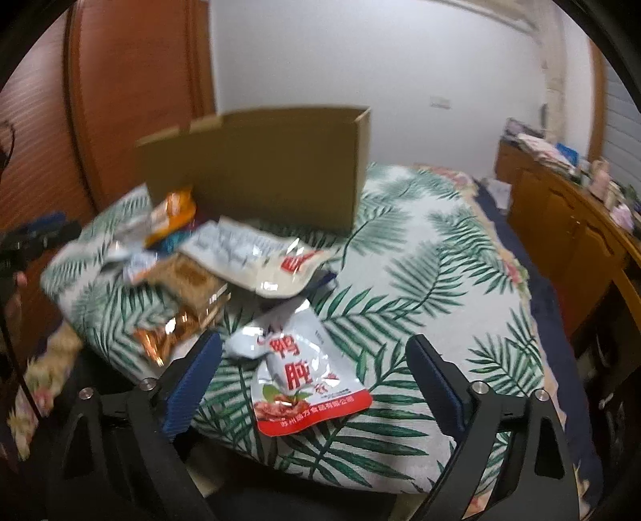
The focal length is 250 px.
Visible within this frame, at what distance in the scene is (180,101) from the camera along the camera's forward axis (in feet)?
2.886

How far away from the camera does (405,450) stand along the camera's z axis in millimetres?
106

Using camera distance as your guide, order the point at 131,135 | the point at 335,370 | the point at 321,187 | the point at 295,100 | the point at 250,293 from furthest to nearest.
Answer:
the point at 295,100, the point at 131,135, the point at 321,187, the point at 250,293, the point at 335,370

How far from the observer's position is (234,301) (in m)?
0.199

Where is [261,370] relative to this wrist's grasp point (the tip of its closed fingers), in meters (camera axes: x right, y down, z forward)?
(-0.034, 0.027, 0.010)

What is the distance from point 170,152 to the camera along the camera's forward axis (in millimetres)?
247

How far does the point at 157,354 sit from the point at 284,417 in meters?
0.097

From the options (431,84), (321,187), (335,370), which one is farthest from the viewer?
(431,84)

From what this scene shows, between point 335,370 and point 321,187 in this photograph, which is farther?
point 321,187

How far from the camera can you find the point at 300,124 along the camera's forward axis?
0.658 feet

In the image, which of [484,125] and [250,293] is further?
[484,125]

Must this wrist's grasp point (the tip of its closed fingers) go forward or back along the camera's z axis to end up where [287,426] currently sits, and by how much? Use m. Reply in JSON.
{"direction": "back", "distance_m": 0.018}

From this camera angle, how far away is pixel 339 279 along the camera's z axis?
0.219m

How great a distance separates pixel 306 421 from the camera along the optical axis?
0.114 metres

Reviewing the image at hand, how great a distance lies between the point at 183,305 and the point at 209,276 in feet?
0.110

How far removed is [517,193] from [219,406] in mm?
2032

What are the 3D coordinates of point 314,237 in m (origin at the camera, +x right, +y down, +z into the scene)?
(0.000, -0.032, 0.271)

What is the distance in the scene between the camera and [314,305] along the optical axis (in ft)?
0.642

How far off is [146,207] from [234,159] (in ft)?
0.856

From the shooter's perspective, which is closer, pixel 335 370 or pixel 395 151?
pixel 335 370

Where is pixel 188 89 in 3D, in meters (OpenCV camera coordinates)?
(-0.645, -0.897, 0.897)

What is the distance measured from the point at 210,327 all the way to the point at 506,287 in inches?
11.10

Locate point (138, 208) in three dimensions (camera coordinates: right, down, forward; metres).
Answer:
(-0.334, -0.109, 0.372)

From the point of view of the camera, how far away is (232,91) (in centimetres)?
175.0

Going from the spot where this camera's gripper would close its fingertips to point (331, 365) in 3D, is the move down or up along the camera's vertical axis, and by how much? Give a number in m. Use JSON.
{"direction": "down", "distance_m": 0.029}

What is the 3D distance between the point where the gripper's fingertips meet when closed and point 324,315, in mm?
59

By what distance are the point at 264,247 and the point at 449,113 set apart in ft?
6.957
